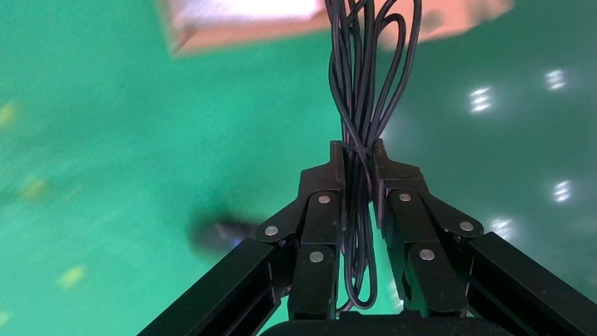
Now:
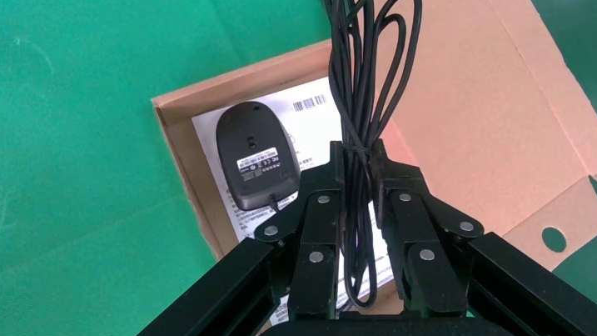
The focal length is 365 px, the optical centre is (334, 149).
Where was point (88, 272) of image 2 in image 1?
out of view
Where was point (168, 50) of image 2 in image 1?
out of view
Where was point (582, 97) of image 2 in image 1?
out of view
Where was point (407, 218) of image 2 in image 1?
on the gripper
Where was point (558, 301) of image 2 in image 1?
on the gripper
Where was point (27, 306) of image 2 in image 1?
out of view
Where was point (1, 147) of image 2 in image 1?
out of view
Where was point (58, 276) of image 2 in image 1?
out of view
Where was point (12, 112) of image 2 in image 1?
out of view
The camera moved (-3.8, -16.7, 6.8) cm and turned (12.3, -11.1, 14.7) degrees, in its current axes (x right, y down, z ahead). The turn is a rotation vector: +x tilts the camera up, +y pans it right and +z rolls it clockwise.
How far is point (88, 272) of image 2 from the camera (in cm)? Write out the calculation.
In image 1: out of view, so can't triangulate
Depth by eye ~ 27.6 cm
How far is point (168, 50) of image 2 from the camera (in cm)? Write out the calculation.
In image 1: out of view, so can't triangulate
Depth by eye ~ 33.9 cm
